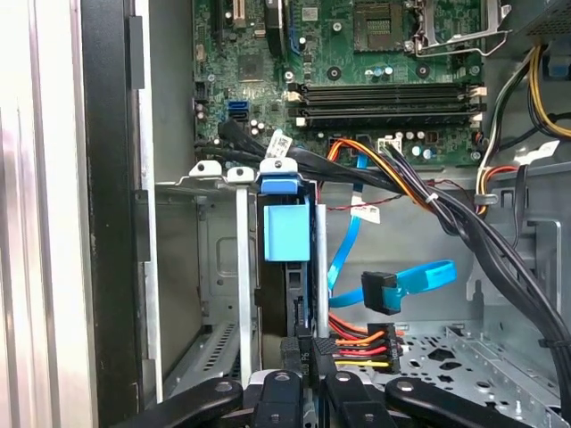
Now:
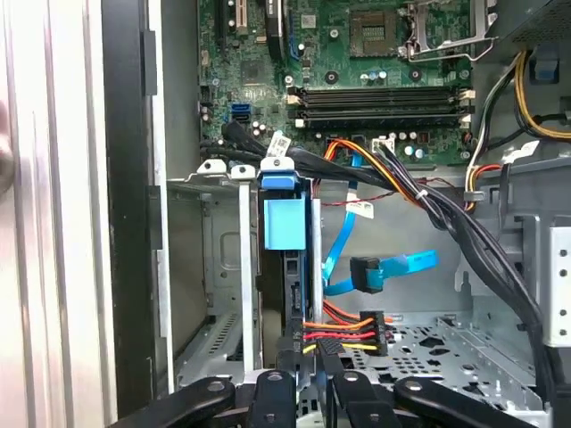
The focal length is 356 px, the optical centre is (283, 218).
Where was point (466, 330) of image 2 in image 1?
[476, 340]
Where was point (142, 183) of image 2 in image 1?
[127, 186]
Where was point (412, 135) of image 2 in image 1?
[420, 134]
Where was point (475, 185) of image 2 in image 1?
[487, 187]
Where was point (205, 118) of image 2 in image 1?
[200, 116]
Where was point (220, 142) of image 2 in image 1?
[216, 141]
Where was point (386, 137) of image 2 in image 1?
[393, 137]
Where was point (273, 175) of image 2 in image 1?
[274, 178]
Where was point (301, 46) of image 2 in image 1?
[302, 40]
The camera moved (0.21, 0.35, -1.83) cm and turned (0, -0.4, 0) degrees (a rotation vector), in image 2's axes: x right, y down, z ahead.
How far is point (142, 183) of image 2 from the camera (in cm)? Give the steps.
Match in image 1: (127, 186)
Lens distortion: small
Corrected for the turn = (127, 186) rotated by (0, 0.4, 0) degrees = (130, 186)
Disparity in x = 130 - 142 = -12 px
Pixels from centre = 130 - 283 = -153 px
Depth = (focal length × move right - pixels from centre × move ahead) / disparity = (356 × 0.21 - (-153) × (-1.83)) / (-12) = (74.76 - 279.99) / (-12) = -205.23 / (-12) = 17.1 cm
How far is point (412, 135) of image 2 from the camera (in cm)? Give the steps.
Match in image 1: (420, 134)
Lens distortion: small
Corrected for the turn = (420, 134) rotated by (0, 0.4, 0) degrees = (423, 134)
Disparity in x = 423 - 412 = 11 px
Pixels from centre = 423 - 283 = 140 px
Depth = (focal length × move right - pixels from centre × move ahead) / disparity = (356 × 0.21 - 140 × (-1.83)) / 11 = (74.76 - (-256.2)) / 11 = 330.96 / 11 = 30.1 cm
